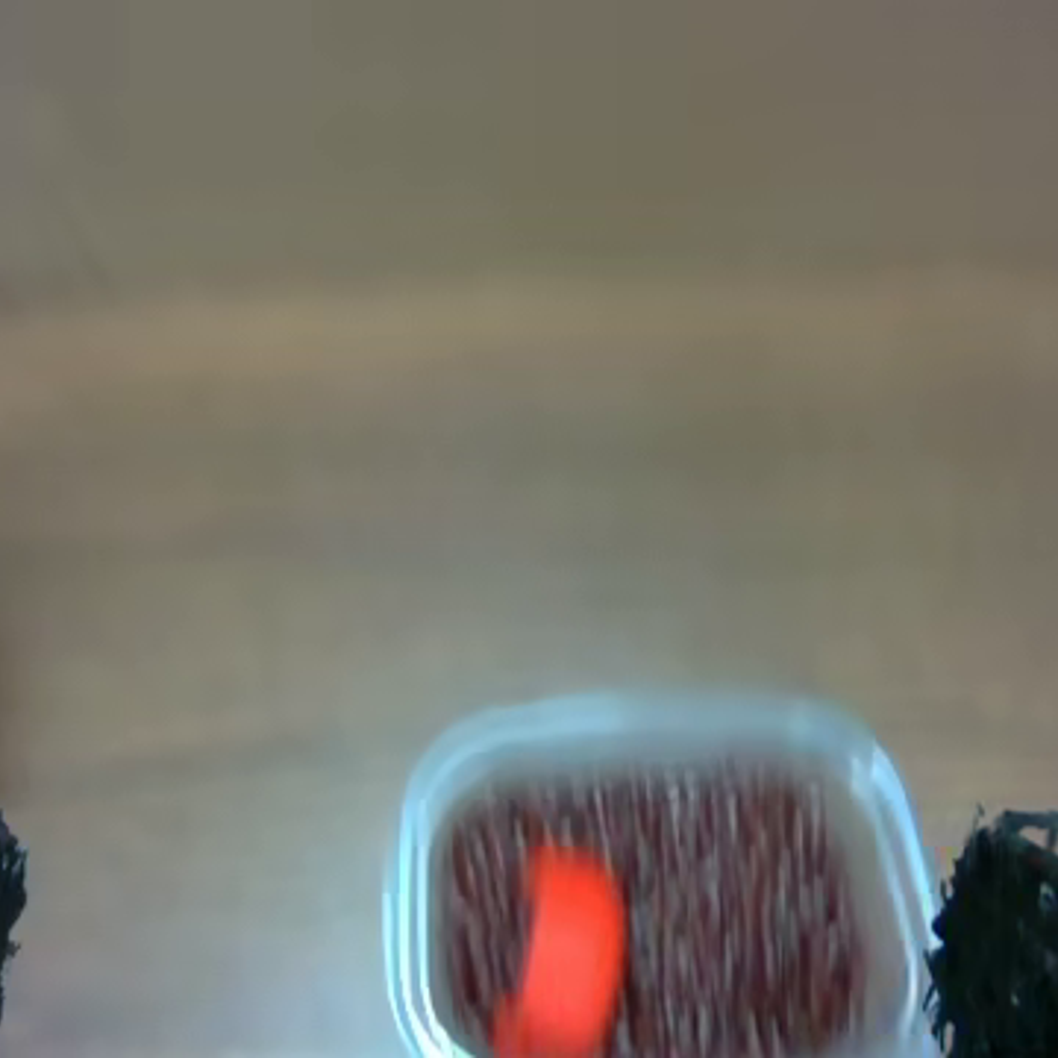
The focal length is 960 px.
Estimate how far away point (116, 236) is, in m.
0.479
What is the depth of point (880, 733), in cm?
39.0
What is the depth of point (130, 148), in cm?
43.7
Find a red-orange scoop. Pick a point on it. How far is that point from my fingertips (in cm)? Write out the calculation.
Where the fingertips would meet: pixel (489, 874), depth: about 9.5 cm
Red-orange scoop: pixel (553, 1015), depth: about 26.9 cm
Ahead = object depth - fingertip depth = 26.9 - 9.5 = 17.4 cm
Right of the fingertips: about 1.8 cm
Down from the fingertips: about 10.4 cm
Straight-line distance = sqrt(ahead^2 + right^2 + down^2) = sqrt(17.4^2 + 1.8^2 + 10.4^2) = 20.4 cm
